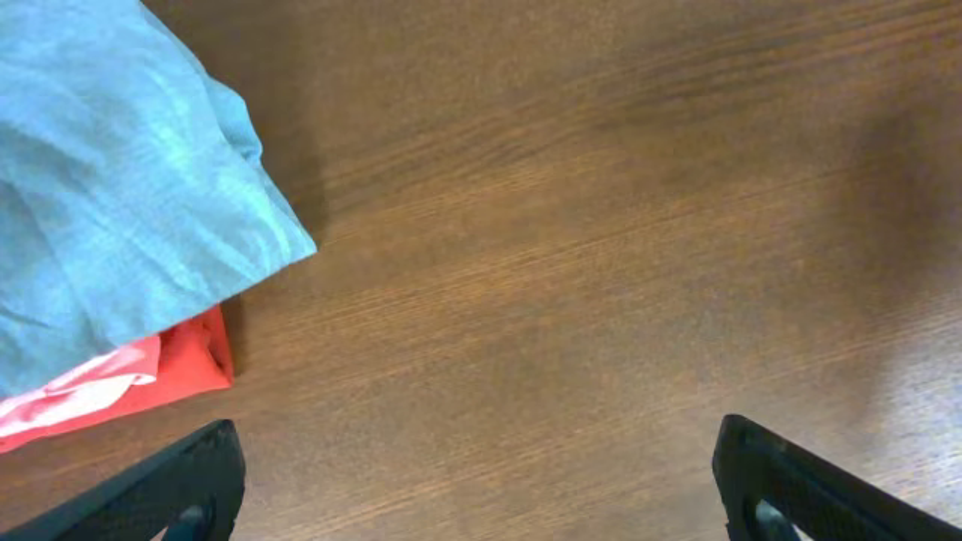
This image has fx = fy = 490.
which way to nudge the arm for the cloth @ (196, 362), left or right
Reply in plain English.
Should be left.
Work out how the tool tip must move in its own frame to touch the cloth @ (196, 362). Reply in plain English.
It's 0.150 metres left, 0.084 metres down and 0.137 metres forward.
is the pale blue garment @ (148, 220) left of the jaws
yes
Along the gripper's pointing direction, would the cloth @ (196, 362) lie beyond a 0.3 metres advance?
no
